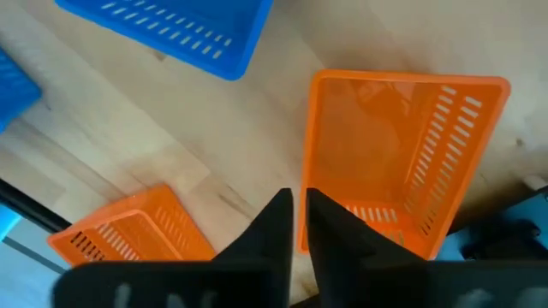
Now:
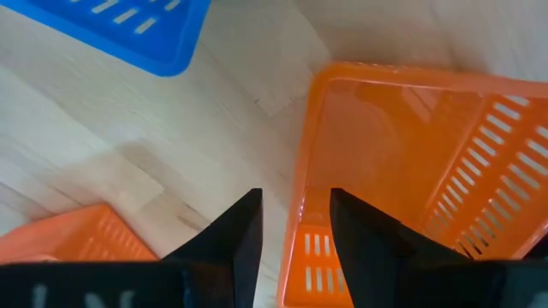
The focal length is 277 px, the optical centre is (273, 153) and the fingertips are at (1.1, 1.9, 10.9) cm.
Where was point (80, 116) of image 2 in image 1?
[156, 116]
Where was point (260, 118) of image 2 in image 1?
[282, 113]
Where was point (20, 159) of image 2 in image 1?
[110, 151]
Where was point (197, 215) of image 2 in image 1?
[233, 193]
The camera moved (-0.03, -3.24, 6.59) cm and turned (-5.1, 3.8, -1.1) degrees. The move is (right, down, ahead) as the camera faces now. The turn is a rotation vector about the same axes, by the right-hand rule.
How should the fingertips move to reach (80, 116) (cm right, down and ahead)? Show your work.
Match in image 1: (156, 116)
Lens distortion: small
With the camera's turn undone = (156, 116) rotated by (5.1, -3.8, 1.1) degrees = (133, 86)
Shift in x = 133 − 80 = 53 px
Pixels from centre = 133 − 273 = -140 px
Depth = (focal length × move right − pixels from centre × move ahead) / shift = (277 × (-0.03) − (-140) × 6.59) / 53 = (-8.31 − (-922.6)) / 53 = 914.29 / 53 = 17.3 cm
Right of the camera = (x − centre x) × depth / focal length = (80 − 273) × 17.3 / 277 = -12.1 cm
Down from the camera = (y − centre y) × depth / focal length = (116 − 153) × 17.3 / 277 = -2.3 cm
Offset = (right, down, depth) − fingertips = (-12.1, -2.3, 17.3) − (1.1, 1.9, 10.9) = (-13.2, -4.2, 6.4) cm
Would the fingertips close on that exact spot? no
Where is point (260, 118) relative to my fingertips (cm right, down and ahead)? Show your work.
Match in image 1: (282, 113)
Lens distortion: small
With the camera's turn undone = (282, 113) rotated by (5.1, -3.8, 1.1) degrees = (265, 87)
Shift in y = 87 − 118 = -31 px
Pixels from centre = 87 − 153 = -66 px
Depth = (focal length × move down − pixels from centre × move ahead) / shift = (277 × (-3.24) − (-66) × 6.59) / (-31) = (-897.48 − (-434.94)) / (-31) = -462.54 / (-31) = 14.9 cm
Right of the camera = (x − centre x) × depth / focal length = (260 − 273) × 14.9 / 277 = -0.7 cm
Down from the camera = (y − centre y) × depth / focal length = (118 − 153) × 14.9 / 277 = -1.9 cm
Offset = (right, down, depth) − fingertips = (-0.7, -1.9, 14.9) − (1.1, 1.9, 10.9) = (-1.8, -3.8, 4.0) cm
Would the fingertips close on that exact spot? no
